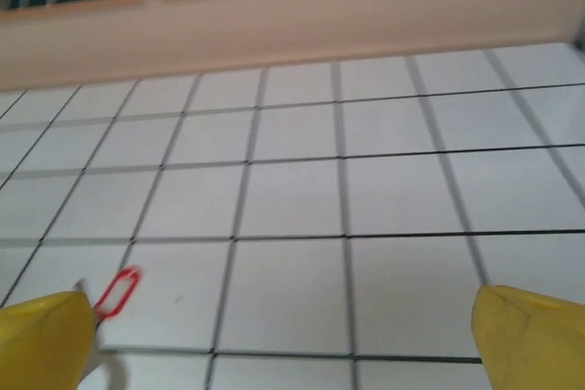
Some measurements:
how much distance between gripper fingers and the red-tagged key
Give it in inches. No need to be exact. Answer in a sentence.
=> Distance is 11 in.
